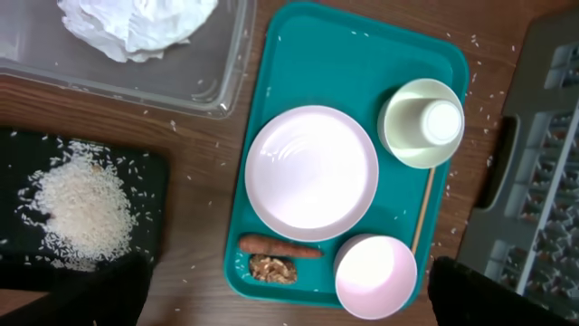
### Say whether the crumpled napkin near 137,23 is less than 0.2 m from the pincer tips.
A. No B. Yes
A

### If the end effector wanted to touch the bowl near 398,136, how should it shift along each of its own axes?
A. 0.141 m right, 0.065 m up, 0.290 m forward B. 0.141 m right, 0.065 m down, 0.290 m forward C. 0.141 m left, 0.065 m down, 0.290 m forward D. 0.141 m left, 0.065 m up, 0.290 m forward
B

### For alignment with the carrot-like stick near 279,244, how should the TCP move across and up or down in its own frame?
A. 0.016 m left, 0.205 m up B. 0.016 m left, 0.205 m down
B

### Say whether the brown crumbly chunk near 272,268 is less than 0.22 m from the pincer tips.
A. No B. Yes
A

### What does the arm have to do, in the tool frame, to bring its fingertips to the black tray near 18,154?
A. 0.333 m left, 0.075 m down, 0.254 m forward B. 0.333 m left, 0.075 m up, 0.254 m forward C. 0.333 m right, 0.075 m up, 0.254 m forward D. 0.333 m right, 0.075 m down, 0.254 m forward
A

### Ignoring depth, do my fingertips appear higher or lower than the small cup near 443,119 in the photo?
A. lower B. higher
A

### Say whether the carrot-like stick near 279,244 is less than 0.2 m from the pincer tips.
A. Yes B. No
B

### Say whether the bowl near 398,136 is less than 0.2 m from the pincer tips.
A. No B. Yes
A

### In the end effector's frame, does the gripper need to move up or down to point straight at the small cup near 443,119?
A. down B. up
A

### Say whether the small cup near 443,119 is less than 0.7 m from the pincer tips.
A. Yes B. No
A

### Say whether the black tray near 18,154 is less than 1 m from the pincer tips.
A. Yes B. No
A

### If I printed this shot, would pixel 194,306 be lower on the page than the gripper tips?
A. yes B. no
A

